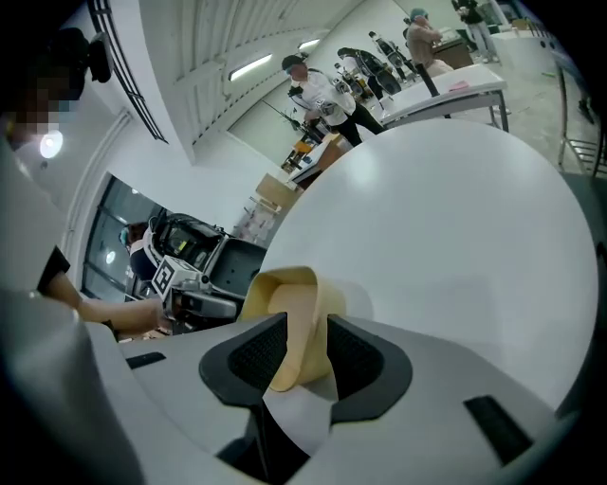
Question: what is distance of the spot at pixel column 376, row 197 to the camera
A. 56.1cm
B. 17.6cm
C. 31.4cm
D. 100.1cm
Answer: B.

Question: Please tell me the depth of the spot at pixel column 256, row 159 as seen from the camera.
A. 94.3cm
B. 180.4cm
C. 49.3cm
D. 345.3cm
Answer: D.

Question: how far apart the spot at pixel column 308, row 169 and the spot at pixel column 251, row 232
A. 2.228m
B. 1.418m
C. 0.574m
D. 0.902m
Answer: A.

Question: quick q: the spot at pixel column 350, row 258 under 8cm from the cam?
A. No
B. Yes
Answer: A.

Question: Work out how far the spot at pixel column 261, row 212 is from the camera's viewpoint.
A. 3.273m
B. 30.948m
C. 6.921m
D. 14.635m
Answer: A.

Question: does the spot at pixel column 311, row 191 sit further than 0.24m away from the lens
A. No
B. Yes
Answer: B.

